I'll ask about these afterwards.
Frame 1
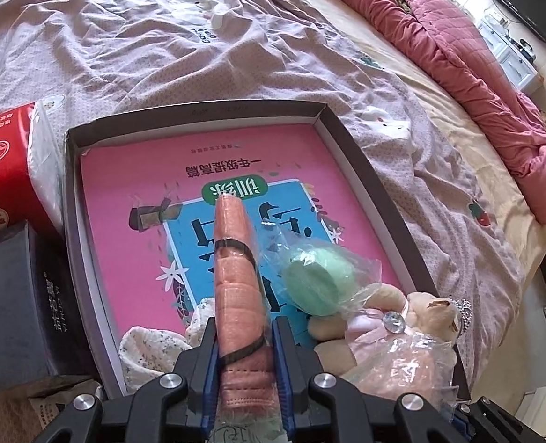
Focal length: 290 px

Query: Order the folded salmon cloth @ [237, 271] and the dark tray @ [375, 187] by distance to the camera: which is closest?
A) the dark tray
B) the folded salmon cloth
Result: B) the folded salmon cloth
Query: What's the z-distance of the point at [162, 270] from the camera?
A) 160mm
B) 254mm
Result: A) 160mm
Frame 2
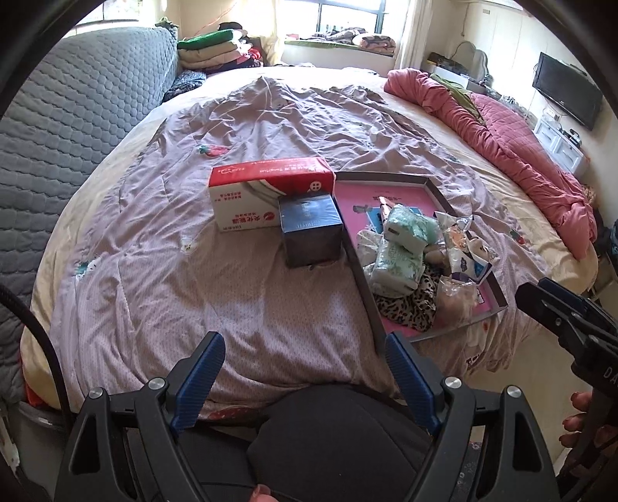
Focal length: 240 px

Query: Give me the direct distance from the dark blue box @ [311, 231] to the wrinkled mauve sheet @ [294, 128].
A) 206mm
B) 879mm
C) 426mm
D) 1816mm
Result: C) 426mm
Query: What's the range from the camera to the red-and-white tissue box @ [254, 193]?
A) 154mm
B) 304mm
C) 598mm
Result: B) 304mm
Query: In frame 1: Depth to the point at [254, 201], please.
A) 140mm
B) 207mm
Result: B) 207mm
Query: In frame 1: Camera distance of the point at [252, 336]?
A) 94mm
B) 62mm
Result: A) 94mm
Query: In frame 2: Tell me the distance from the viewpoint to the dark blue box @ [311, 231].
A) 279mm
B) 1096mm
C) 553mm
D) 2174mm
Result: A) 279mm
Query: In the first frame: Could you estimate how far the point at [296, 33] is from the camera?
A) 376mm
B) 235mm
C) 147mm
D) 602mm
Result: A) 376mm
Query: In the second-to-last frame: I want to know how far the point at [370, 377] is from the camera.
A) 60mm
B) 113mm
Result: B) 113mm
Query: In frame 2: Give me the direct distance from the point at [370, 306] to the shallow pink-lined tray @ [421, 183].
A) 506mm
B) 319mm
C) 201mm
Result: B) 319mm
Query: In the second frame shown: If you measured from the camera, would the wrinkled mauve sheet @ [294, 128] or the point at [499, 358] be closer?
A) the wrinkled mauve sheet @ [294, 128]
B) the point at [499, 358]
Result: B) the point at [499, 358]
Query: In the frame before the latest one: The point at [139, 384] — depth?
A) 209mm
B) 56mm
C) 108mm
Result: C) 108mm
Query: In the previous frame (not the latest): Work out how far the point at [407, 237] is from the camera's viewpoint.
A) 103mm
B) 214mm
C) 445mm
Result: B) 214mm
